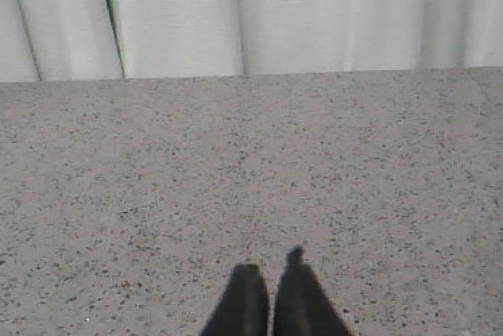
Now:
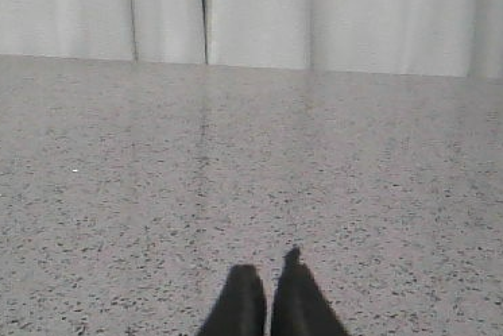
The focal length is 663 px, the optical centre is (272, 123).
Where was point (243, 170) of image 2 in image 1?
[168, 299]
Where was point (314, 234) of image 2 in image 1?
out of view
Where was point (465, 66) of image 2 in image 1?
[415, 58]
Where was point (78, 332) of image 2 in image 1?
out of view
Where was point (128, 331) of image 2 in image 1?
out of view
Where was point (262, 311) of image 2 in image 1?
on the gripper
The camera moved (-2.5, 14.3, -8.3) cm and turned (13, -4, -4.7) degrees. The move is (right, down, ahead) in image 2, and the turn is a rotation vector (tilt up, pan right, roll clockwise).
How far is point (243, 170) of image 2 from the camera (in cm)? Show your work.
Same point in image 1: (168, 299)
Lens distortion: small
Corrected for the turn = (168, 299) rotated by (-13, 4, 4.7) degrees = (186, 462)
Disparity in y = 462 − 170 = 292 px
Pixels from centre = 462 − 123 = 339 px
Depth = (focal length × move down − pixels from centre × move ahead) / disparity = (663 × 14.3 − 339 × (-8.3)) / 292 = (9480.9 − (-2813.7)) / 292 = 12294.6 / 292 = 42.1 cm
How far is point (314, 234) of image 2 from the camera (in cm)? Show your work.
Same point in image 1: out of view, so can't triangulate
Depth ≈ 34.8 cm
